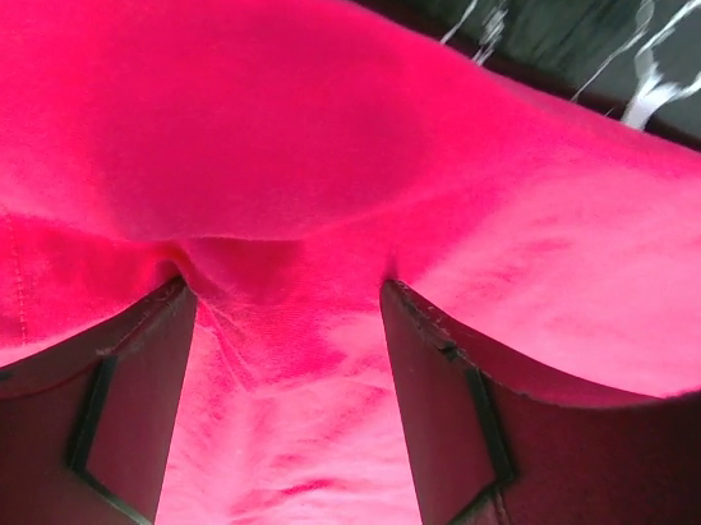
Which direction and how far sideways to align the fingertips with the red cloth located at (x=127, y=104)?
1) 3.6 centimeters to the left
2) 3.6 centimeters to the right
1

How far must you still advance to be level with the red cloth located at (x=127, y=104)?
1.0 centimeters.

